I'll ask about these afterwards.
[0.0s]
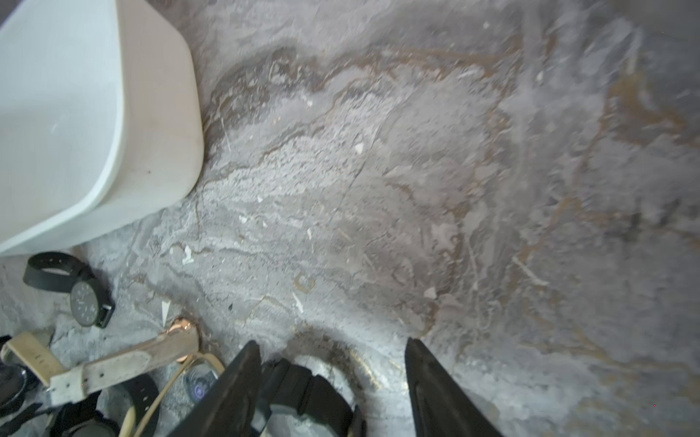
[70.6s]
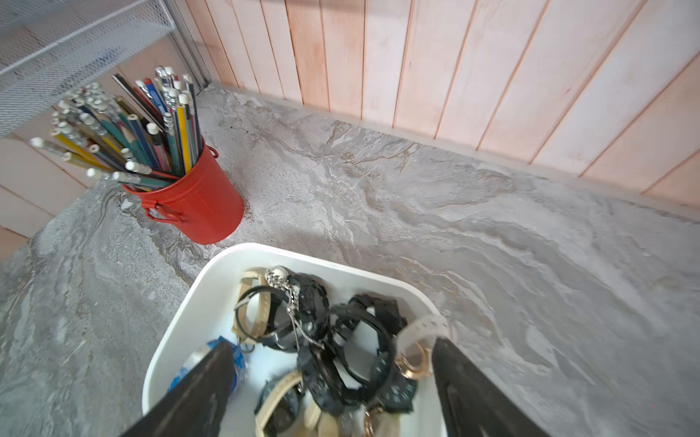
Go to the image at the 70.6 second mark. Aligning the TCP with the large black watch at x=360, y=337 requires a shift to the right.
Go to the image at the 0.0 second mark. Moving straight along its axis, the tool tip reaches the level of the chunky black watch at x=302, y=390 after 1.7 cm.
